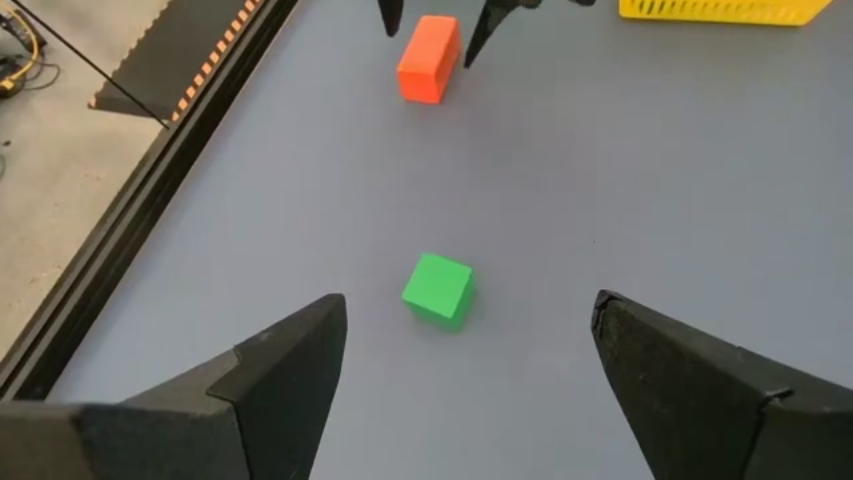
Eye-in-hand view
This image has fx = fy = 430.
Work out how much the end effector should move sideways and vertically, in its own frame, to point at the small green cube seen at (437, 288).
Left: 0.3 in, down: 1.8 in.
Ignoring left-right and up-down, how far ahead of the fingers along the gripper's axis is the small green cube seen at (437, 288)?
4.4 in.
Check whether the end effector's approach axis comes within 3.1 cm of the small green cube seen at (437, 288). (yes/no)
No.
